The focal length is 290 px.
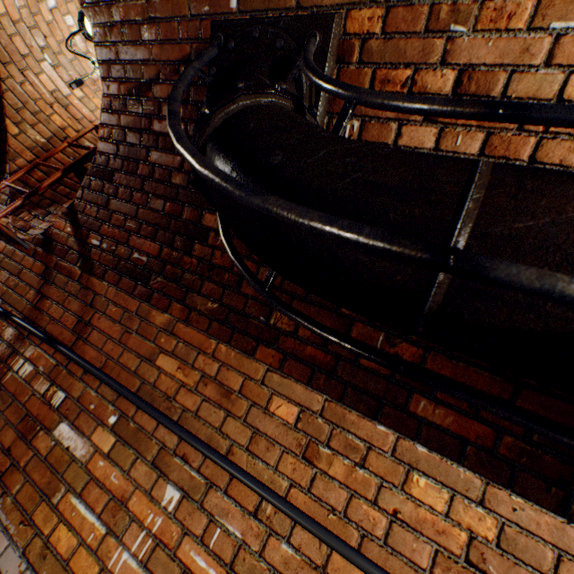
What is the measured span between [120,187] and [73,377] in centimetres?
126

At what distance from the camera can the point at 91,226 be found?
6.83ft

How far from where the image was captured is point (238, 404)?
1.39 metres

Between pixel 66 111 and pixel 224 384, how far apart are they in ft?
10.9

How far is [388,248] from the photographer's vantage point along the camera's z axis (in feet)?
1.61

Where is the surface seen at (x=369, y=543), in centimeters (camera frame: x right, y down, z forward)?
(30, 95, 106)

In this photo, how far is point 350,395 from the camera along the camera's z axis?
1.25 meters

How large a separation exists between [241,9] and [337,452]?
2024mm

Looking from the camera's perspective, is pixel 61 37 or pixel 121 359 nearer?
pixel 121 359

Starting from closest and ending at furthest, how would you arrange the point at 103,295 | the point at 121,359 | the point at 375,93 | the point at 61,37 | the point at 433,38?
1. the point at 375,93
2. the point at 433,38
3. the point at 121,359
4. the point at 103,295
5. the point at 61,37

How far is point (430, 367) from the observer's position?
1.16 metres

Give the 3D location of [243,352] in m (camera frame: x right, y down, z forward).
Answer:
(-0.22, 0.33, 1.46)

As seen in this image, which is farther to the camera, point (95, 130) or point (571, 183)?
point (95, 130)

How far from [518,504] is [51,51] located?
4.64m

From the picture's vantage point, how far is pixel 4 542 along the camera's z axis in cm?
131

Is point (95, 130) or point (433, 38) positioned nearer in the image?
point (433, 38)

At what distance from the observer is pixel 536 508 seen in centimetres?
96

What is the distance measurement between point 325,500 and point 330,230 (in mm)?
1134

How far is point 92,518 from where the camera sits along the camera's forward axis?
4.25ft

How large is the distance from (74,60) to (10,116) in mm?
877

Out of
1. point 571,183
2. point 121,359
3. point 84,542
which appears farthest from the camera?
point 121,359

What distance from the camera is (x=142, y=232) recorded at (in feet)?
6.18

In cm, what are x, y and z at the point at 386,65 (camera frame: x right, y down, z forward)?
(39, -87, 113)
